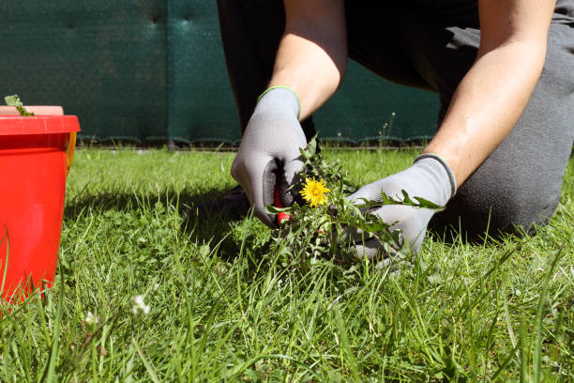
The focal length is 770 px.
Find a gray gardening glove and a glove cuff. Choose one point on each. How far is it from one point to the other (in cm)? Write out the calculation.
Gray gardening glove: pixel (270, 151), depth: about 97.5 cm
Glove cuff: pixel (445, 168), depth: about 95.6 cm
Gap in the image plane: about 21.8 cm
Depth gap = 97.5 - 95.6 = 1.9 cm
Total distance = sqrt(gap in the image plane^2 + depth gap^2) = sqrt(21.8^2 + 1.9^2) = 21.9 cm
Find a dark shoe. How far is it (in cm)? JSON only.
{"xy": [222, 206], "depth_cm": 123.9}
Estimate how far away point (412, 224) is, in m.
0.916
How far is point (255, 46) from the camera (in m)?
1.341
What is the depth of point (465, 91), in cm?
101.6
